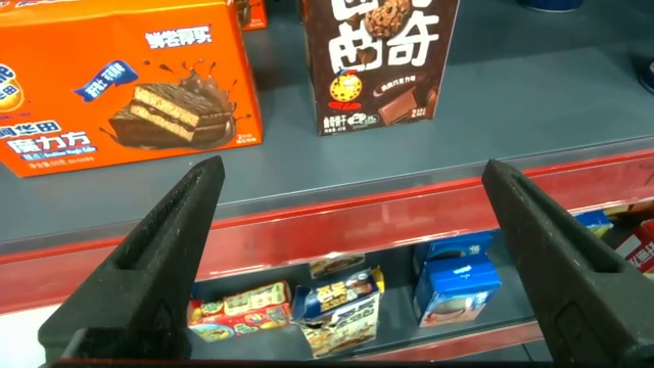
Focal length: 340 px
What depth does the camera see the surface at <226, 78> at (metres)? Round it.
Close to 0.20 meters.
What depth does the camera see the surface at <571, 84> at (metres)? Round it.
Close to 0.29 meters.
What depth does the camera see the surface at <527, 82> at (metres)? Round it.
Close to 0.29 meters.
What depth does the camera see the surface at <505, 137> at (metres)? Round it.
Close to 0.25 meters.
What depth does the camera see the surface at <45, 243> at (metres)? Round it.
Close to 0.21 meters.
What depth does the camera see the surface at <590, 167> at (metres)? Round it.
Close to 0.23 meters.
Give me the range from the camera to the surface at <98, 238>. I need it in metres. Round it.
It's 0.22 meters away.
